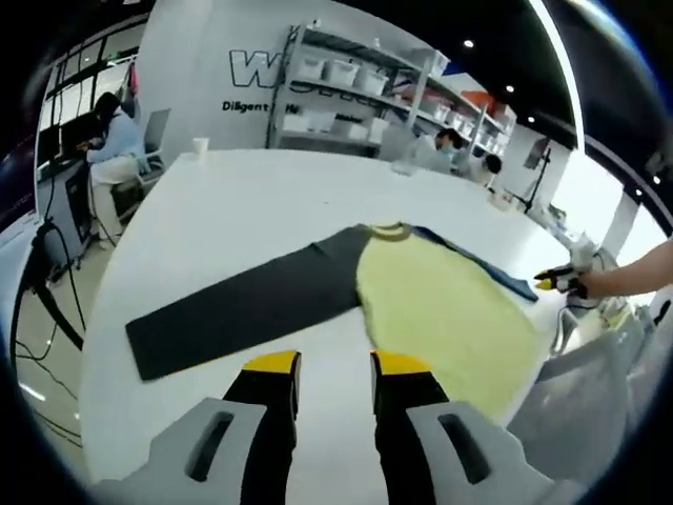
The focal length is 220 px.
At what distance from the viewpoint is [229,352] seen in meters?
0.206

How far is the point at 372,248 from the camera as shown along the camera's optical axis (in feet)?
1.405

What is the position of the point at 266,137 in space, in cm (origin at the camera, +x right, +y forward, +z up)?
(-86.5, 226.0, 133.7)

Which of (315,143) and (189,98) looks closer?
(189,98)

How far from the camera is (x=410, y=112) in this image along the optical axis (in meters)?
2.140

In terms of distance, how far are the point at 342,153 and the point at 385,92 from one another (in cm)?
111.0

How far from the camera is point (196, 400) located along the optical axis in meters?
0.150

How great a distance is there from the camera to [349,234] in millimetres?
448

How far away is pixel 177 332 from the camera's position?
0.657 ft

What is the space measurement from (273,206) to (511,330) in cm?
57.2

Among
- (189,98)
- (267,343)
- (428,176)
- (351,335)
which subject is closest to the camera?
(267,343)

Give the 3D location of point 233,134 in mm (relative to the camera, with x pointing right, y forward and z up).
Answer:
(-1204, 2058, 1328)

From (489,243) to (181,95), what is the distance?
9.069ft

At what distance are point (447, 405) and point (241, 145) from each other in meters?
2.736

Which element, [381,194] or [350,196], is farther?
[381,194]

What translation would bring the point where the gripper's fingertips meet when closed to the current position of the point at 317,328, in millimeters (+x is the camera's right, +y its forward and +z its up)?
(-27, 140, -44)

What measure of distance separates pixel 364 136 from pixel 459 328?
244.7 centimetres

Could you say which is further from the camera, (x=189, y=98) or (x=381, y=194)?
(x=189, y=98)

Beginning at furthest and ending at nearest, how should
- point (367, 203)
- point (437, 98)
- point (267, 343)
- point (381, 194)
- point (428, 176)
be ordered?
point (437, 98) → point (428, 176) → point (381, 194) → point (367, 203) → point (267, 343)

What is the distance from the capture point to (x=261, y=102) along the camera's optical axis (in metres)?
1.979

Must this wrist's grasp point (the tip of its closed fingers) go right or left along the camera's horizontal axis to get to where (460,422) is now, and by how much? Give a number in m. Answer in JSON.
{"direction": "right", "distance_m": 0.041}

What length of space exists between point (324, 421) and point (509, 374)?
0.294 meters

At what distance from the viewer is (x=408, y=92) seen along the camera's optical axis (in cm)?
228.7

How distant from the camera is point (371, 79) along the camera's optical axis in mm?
1758

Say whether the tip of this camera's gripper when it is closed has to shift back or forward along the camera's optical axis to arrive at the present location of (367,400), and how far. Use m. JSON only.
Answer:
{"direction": "forward", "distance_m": 0.076}

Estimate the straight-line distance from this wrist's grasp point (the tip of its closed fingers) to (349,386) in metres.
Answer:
0.129

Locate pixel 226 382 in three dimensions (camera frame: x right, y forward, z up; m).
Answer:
(-0.118, 0.180, -0.134)
